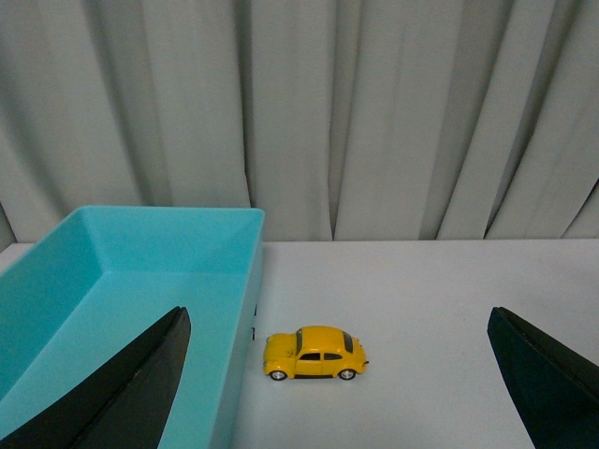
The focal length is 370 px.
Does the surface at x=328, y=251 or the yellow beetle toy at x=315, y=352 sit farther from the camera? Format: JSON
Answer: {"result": "surface at x=328, y=251"}
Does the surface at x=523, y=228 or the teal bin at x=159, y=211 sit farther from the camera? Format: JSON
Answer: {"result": "surface at x=523, y=228"}
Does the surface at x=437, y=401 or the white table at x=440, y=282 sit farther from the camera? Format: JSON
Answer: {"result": "white table at x=440, y=282"}
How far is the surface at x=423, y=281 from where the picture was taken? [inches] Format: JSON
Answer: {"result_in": 19.8}
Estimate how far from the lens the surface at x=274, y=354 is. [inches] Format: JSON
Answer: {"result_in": 14.4}
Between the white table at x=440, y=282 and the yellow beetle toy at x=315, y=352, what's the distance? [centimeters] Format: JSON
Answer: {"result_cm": 23.4}
